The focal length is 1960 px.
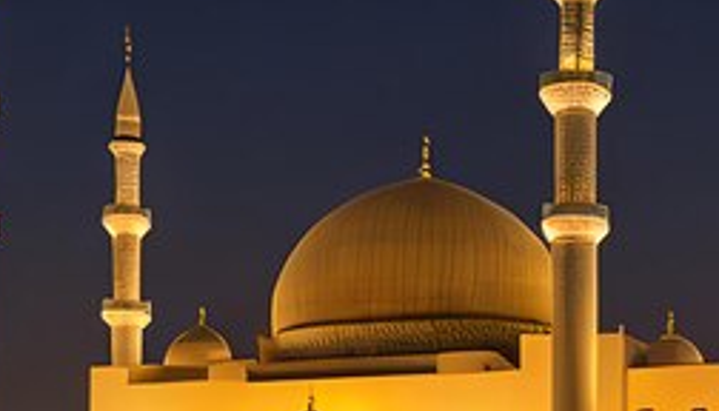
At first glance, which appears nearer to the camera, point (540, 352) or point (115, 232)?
point (540, 352)

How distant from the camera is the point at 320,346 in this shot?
172ft

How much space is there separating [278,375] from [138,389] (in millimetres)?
3902

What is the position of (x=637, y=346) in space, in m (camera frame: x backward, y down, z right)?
(-50.64, 3.61, 7.07)

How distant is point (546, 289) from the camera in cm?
5320

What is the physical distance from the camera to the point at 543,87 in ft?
143

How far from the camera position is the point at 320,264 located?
176 feet

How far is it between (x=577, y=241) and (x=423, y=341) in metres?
9.78

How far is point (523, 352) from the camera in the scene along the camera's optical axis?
4804cm

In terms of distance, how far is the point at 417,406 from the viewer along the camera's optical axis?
160ft

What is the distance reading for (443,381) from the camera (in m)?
48.6

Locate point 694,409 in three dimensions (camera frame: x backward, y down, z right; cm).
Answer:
(-4820, 495, 811)

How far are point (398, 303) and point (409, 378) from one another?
352 centimetres

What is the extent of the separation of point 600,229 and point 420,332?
9.67 metres

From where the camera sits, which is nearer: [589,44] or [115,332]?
[589,44]

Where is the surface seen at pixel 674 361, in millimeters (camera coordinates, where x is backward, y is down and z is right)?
(-52694, 4130, 8332)

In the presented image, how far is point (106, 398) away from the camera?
52.3m

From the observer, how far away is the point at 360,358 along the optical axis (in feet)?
167

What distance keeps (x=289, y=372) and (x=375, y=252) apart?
4.20 meters

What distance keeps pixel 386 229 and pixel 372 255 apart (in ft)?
2.63
